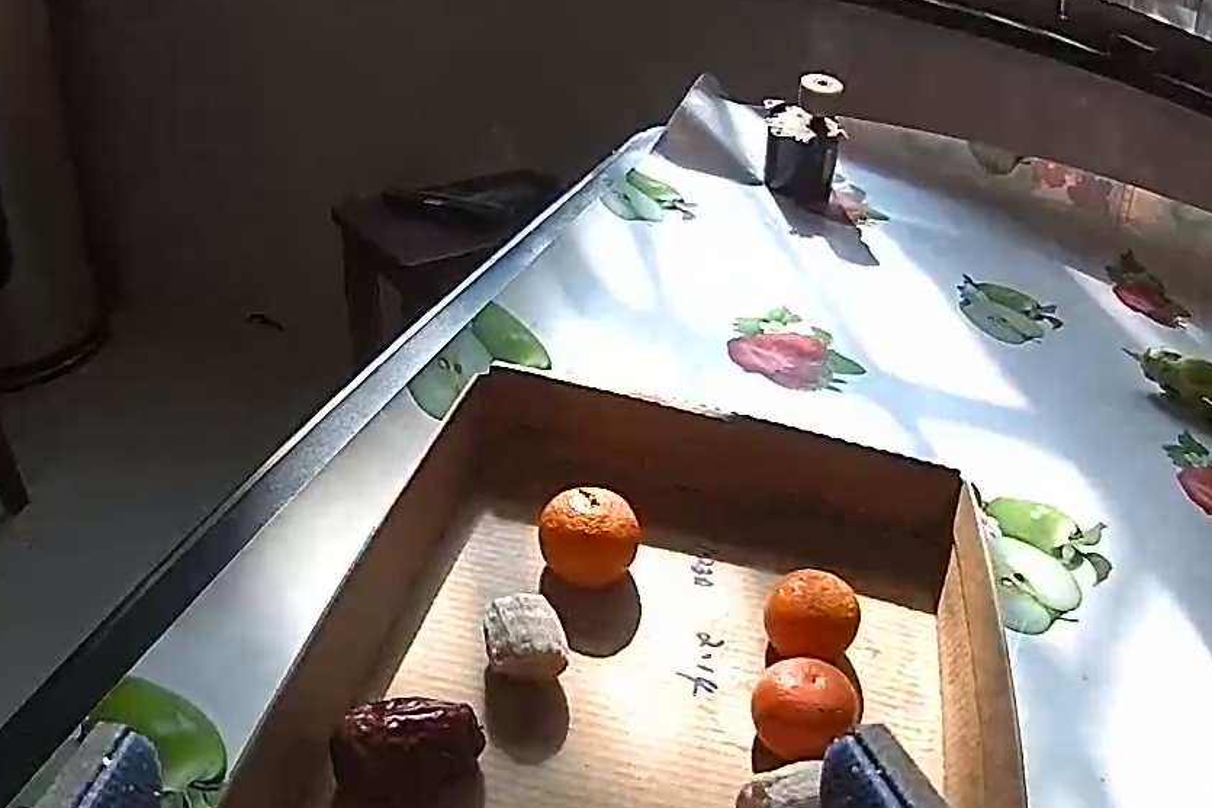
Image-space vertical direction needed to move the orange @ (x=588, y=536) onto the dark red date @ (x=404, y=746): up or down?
down
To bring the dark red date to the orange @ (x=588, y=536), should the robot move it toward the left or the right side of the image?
right
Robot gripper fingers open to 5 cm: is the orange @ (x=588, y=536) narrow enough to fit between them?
Yes.
